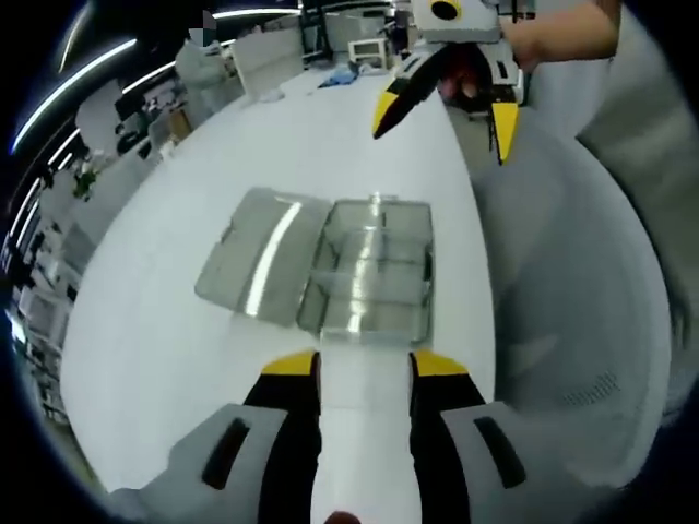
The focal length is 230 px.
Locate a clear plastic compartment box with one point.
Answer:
(372,278)

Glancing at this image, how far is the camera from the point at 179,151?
727 millimetres

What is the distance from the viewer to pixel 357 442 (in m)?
0.17

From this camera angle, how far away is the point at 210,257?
222mm

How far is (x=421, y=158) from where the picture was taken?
40.1cm

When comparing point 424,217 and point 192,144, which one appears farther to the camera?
point 192,144

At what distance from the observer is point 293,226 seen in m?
0.27

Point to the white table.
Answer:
[164,328]

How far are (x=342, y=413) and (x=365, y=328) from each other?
9.4 centimetres

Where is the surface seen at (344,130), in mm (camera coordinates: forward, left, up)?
(507, 37, 298)

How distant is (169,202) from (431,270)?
0.65 meters

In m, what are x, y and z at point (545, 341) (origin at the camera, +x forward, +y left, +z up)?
(0.165, -0.188, -0.089)

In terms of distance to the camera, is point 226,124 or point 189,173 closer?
point 189,173

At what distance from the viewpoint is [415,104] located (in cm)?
19.1

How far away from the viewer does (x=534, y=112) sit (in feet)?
0.67

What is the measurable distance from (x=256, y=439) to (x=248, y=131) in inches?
31.97

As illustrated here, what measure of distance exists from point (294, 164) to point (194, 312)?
336mm

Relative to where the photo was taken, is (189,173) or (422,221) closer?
(422,221)

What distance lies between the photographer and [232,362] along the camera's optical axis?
8.73 inches
